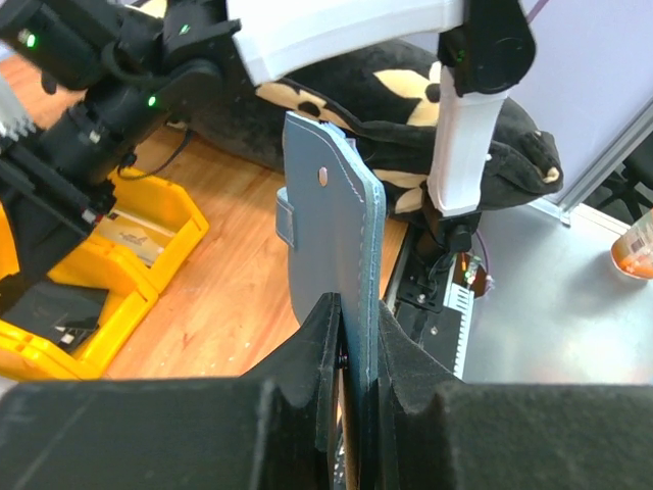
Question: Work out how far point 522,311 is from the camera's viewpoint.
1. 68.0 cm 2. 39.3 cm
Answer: 1.

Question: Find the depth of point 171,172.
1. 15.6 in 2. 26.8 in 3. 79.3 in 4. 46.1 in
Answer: 2.

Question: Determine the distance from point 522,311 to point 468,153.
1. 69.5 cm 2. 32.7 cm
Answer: 2.

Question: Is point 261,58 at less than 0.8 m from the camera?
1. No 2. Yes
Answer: 2.

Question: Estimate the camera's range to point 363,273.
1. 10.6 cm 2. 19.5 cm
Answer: 1.

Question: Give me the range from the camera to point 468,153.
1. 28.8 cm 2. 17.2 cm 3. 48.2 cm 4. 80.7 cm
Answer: 3.

